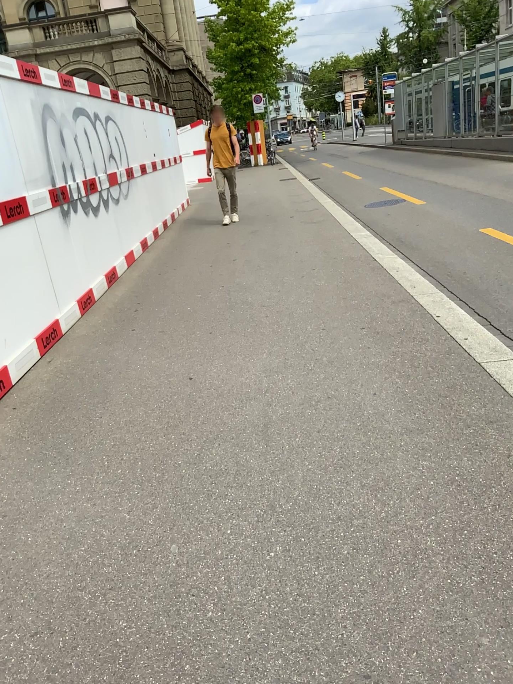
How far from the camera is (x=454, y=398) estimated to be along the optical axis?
115 inches

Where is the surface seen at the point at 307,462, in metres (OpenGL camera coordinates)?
(0.23, -0.53, -2.52)

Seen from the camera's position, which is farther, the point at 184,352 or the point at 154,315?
the point at 154,315

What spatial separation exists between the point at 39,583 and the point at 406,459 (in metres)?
1.51

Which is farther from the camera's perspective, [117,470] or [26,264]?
[26,264]

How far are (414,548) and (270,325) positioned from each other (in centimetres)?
254

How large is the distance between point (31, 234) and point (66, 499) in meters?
2.53

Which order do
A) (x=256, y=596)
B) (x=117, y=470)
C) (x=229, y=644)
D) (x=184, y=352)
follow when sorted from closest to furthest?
(x=229, y=644)
(x=256, y=596)
(x=117, y=470)
(x=184, y=352)

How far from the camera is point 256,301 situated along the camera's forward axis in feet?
16.1

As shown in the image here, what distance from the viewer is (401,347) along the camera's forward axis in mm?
3658

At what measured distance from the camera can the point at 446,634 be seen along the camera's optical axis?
1616 millimetres

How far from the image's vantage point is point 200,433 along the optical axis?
2.87 m

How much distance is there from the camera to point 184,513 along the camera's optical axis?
2267mm

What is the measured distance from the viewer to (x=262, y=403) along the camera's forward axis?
3110mm

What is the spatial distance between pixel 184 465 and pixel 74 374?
1548 mm

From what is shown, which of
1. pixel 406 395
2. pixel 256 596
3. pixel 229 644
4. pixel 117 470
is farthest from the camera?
pixel 406 395

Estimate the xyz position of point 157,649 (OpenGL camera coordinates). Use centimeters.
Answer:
(-29, -90, -166)

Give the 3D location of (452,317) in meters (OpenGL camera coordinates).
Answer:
(1.42, 0.17, -4.12)

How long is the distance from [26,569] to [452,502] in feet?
5.20

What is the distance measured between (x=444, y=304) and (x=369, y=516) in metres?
2.66

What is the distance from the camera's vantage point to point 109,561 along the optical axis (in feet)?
6.70

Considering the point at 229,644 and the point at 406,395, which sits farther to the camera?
the point at 406,395

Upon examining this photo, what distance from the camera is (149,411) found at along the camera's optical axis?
315cm
